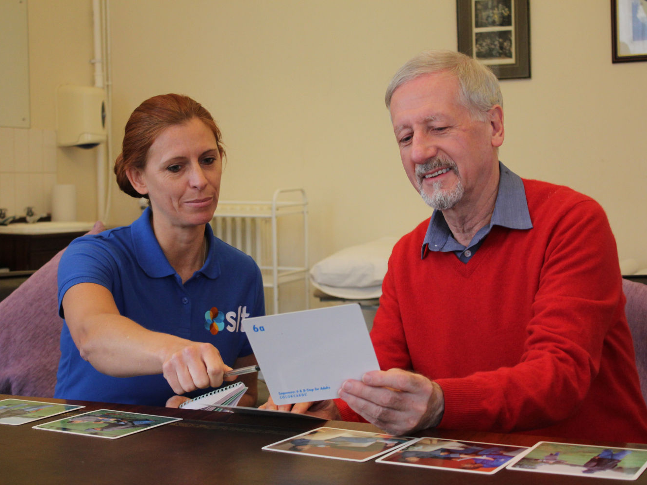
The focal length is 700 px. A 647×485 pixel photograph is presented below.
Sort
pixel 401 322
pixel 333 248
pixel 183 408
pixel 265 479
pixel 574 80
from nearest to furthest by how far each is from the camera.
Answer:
pixel 265 479, pixel 183 408, pixel 401 322, pixel 574 80, pixel 333 248

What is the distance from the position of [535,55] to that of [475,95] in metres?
2.26

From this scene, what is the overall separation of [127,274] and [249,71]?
9.48 ft

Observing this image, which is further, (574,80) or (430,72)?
(574,80)

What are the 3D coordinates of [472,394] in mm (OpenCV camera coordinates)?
(225, 229, 1059)

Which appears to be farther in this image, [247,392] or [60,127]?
[60,127]

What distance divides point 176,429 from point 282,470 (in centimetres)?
28

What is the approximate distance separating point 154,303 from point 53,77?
3.36 metres

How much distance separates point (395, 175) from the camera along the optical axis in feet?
12.6

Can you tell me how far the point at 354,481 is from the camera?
82 cm

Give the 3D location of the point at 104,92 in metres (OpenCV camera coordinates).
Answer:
(-1.40, -0.96, 4.51)

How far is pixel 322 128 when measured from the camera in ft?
13.2

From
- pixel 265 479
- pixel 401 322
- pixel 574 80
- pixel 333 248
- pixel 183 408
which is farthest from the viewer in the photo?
pixel 333 248

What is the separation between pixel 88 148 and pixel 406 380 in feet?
13.3

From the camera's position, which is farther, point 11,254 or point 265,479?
point 11,254

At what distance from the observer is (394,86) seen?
1.48 meters

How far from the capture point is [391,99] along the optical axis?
1513 mm

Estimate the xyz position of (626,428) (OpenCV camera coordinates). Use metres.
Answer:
(0.56, 0.34, 1.30)

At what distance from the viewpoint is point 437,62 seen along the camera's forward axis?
4.70 feet

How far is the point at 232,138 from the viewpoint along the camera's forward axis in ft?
14.1

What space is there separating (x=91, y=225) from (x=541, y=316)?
134 inches

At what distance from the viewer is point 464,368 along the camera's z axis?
4.59ft

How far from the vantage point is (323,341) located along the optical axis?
0.96 meters
